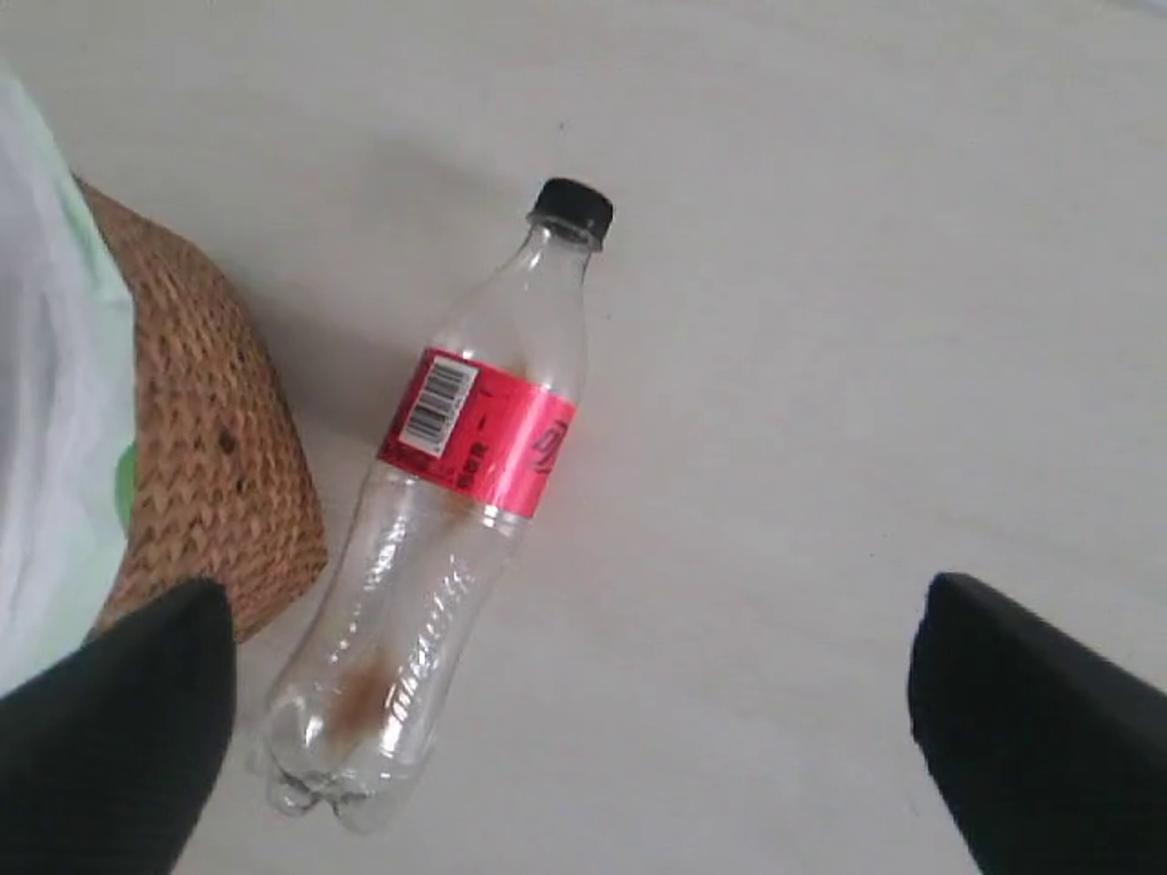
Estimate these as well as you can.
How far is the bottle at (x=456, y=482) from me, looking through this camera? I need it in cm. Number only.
30.5
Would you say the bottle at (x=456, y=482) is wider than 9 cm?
no
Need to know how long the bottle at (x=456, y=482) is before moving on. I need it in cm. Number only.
25.6
